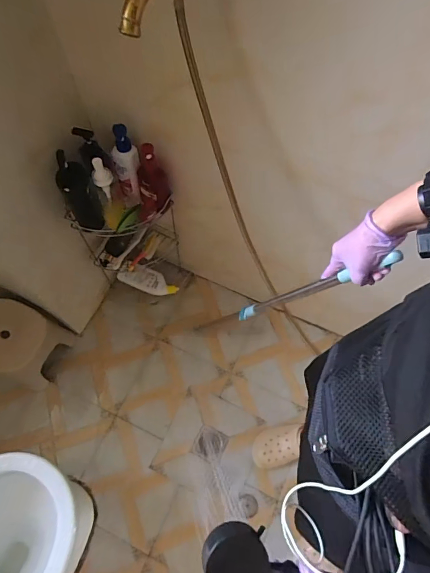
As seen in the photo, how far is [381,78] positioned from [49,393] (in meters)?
1.278

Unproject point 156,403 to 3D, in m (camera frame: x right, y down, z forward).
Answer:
(-0.200, 0.403, 1.270)

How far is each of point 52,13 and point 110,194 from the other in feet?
1.193

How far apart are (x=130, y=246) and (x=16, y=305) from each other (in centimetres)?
43.1

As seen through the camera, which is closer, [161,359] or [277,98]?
[277,98]

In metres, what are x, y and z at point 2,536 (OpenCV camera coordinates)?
(-0.545, 0.641, 0.948)

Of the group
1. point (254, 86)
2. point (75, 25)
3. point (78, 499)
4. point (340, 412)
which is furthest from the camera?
point (78, 499)

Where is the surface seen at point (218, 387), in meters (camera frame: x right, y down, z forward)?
(0.012, 0.349, 1.284)

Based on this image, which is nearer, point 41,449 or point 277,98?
point 277,98

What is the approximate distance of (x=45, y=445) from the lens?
1205 millimetres

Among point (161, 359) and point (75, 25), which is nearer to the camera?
point (75, 25)

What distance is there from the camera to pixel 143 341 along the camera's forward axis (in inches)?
53.81

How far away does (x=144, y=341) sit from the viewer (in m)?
1.360

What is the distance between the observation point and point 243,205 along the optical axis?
0.896m

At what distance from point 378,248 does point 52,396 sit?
46.18 inches

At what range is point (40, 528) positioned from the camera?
100.3 centimetres

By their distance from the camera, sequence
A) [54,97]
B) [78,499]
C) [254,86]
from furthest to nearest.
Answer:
1. [78,499]
2. [54,97]
3. [254,86]

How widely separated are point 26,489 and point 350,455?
1016 mm

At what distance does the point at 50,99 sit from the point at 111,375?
87.7 centimetres

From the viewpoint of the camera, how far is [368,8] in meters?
0.470

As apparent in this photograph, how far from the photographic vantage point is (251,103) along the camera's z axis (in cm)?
66.8

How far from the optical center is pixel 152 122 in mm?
825

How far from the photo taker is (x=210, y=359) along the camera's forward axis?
132.6 cm
